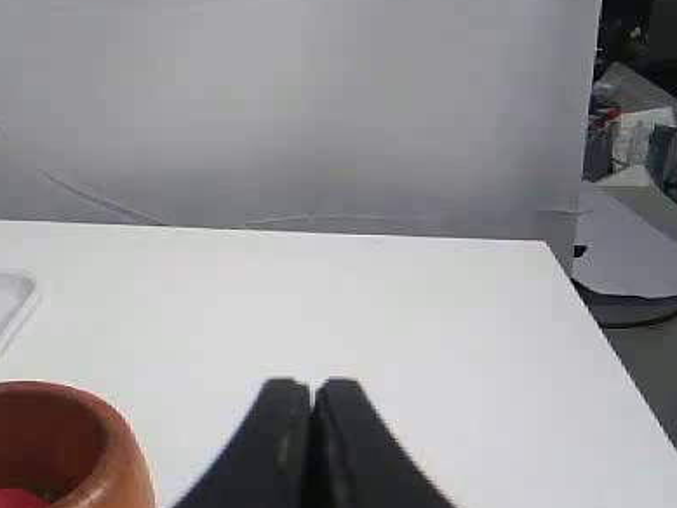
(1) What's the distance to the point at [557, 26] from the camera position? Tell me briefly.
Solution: About 73.3 cm.
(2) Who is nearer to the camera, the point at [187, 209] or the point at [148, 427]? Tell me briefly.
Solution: The point at [148, 427] sits closer.
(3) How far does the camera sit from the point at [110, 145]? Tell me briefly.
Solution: 79.5 cm from the camera.
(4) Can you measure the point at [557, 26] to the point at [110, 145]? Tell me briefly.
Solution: They're about 41.2 cm apart.
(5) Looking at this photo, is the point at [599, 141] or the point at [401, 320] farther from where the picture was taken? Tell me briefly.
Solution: The farther one is the point at [599, 141].
